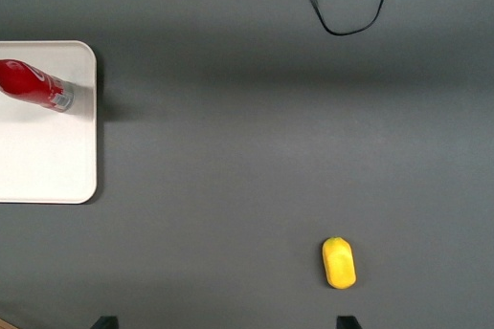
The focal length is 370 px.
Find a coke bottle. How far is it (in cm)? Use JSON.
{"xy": [17, 78], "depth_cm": 48.0}
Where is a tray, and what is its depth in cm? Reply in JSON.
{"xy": [13, 149], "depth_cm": 61.8}
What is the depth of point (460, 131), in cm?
59.0
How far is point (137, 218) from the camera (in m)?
0.62
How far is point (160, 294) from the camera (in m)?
0.62
